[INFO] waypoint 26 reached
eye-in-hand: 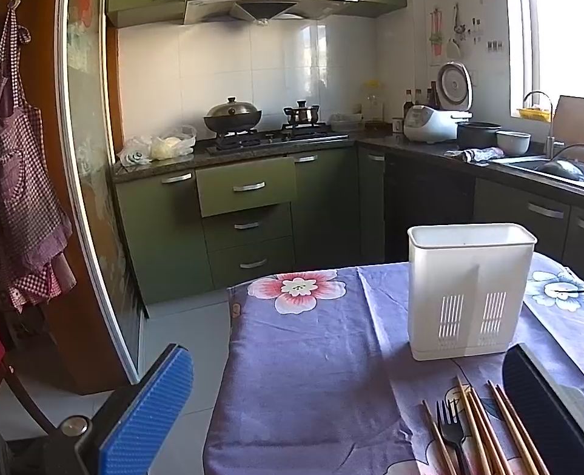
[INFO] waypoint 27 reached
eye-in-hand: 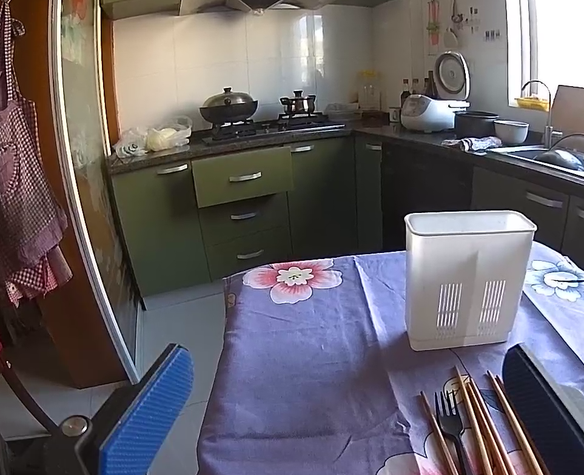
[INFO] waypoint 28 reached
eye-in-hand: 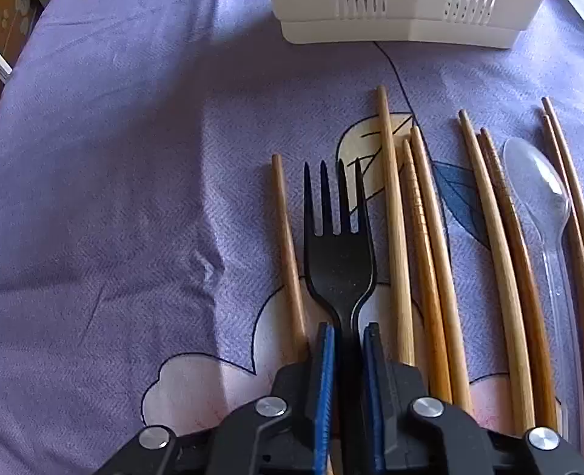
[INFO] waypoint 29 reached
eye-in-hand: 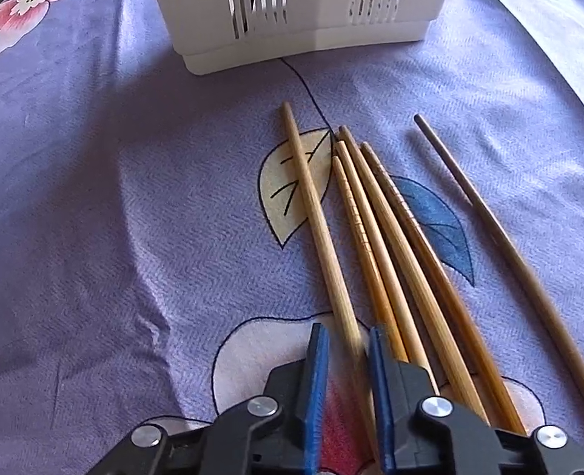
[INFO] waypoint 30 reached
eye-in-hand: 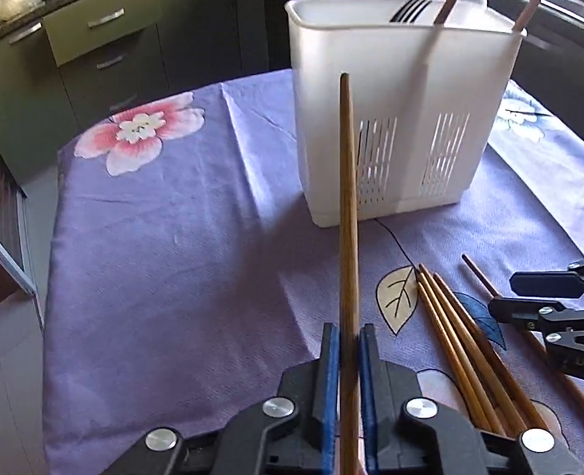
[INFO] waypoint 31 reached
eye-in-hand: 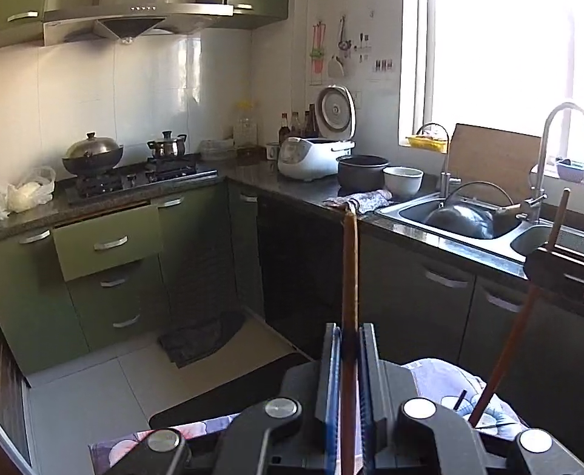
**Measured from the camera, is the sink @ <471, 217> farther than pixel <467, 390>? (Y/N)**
Y.

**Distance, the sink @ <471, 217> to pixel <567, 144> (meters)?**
0.508

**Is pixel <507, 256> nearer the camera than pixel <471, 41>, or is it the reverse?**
pixel <507, 256>

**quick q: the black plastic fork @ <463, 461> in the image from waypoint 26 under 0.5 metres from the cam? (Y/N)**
Y.

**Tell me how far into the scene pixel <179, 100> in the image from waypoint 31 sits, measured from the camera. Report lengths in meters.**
2.087

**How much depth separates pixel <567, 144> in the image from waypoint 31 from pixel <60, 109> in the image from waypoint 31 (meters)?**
0.618

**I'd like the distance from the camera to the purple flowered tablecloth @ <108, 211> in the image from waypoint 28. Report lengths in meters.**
0.158

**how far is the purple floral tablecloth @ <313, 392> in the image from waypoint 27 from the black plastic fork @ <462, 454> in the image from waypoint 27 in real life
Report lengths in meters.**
0.172

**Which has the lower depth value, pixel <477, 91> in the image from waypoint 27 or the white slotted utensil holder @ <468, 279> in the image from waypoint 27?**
white slotted utensil holder @ <468, 279> in the image from waypoint 27

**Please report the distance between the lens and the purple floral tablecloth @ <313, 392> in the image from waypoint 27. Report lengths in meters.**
0.382

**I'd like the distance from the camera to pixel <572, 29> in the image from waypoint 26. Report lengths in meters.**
1.151

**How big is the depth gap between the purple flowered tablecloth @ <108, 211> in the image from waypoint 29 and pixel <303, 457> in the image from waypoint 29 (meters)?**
0.082

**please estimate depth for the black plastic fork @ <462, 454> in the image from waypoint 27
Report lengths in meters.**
0.271

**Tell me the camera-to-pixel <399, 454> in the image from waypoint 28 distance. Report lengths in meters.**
0.066

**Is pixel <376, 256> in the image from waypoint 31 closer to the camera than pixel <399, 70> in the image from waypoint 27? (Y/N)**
Y.

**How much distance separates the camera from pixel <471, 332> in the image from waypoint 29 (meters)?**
0.123

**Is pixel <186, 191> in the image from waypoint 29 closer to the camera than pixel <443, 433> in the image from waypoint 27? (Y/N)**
Y.

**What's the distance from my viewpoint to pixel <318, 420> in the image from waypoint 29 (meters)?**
0.080

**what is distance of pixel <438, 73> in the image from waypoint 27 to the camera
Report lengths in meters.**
1.735

